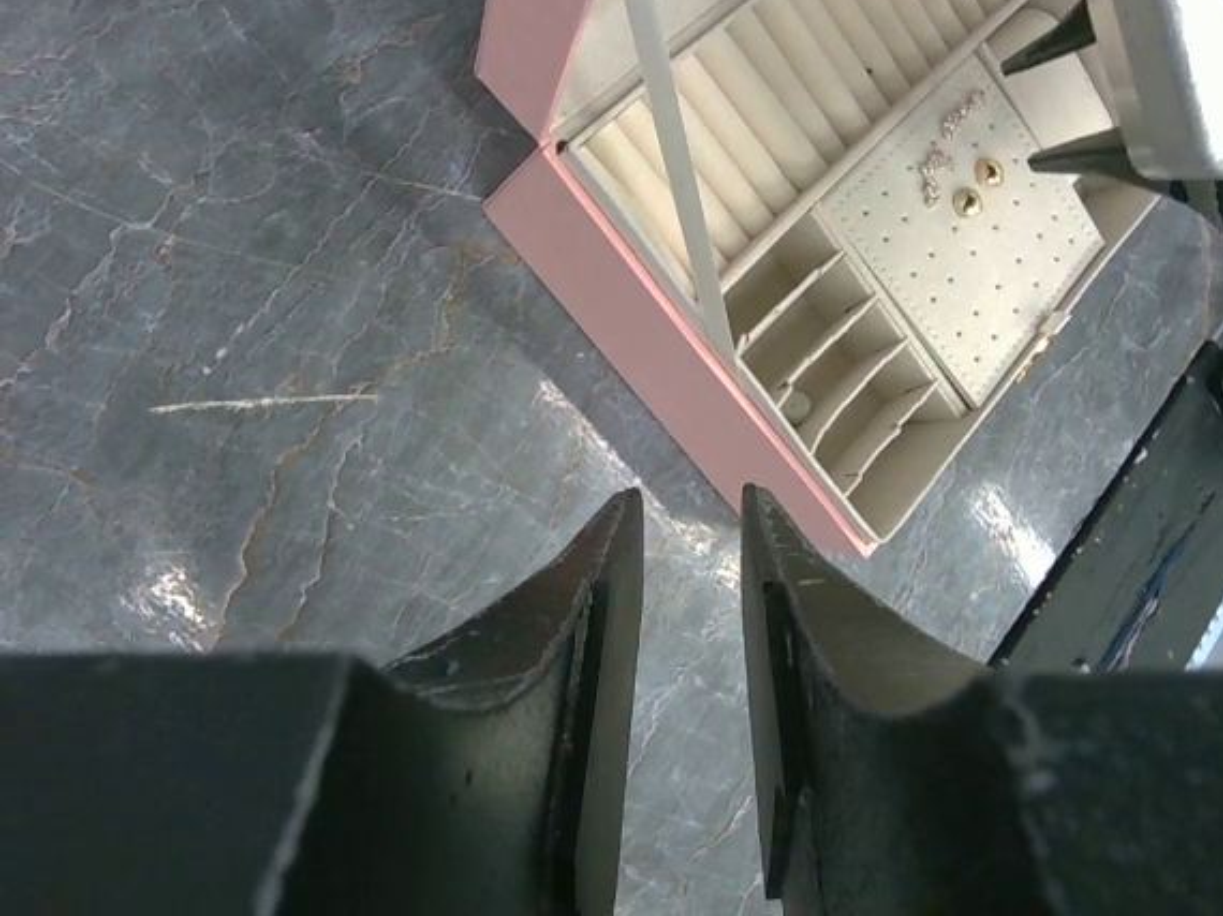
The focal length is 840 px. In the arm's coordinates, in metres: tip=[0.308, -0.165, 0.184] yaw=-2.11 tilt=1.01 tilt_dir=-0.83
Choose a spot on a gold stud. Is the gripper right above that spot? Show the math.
Gold stud: at (990, 170)
Spot straight below the gripper: (493, 484)
Offset right in the image ≈ 0.173 m
Offset up in the image ≈ 0.120 m
Image right, in the arm's axes = (cos(yaw), sin(yaw)) = (cos(-2.11), sin(-2.11)) = (-0.513, -0.858)
Image up, in the arm's axes = (-sin(yaw), cos(yaw)) = (0.858, -0.513)
Move = offset right × image right + offset up × image up = 0.173 × (-0.513, -0.858) + 0.120 × (0.858, -0.513) = (0.014, -0.210) m
New position = tip + move = (0.308, -0.165) + (0.014, -0.210) = (0.322, -0.375) m
Distance to move = √(0.014² + (-0.210)²) = 0.210 m
Lined up (within 0.02 m)? 0.210 ≥ 0.02, so no
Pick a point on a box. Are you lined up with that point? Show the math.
Box: at (775, 198)
Spot straight below the gripper: (493, 484)
Offset right in the image ≈ 0.081 m
Offset up in the image ≈ 0.099 m
Image right, in the arm's axes = (cos(yaw), sin(yaw)) = (cos(-2.11), sin(-2.11)) = (-0.513, -0.858)
Image up, in the arm's axes = (-sin(yaw), cos(yaw)) = (0.858, -0.513)
Move = offset right × image right + offset up × image up = 0.081 × (-0.513, -0.858) + 0.099 × (0.858, -0.513) = (0.043, -0.120) m
New position = tip + move = (0.308, -0.165) + (0.043, -0.120) = (0.351, -0.285) m
Distance to move = √(0.043² + (-0.120)²) = 0.127 m
Lined up (within 0.02 m)? 0.127 ≥ 0.02, so no
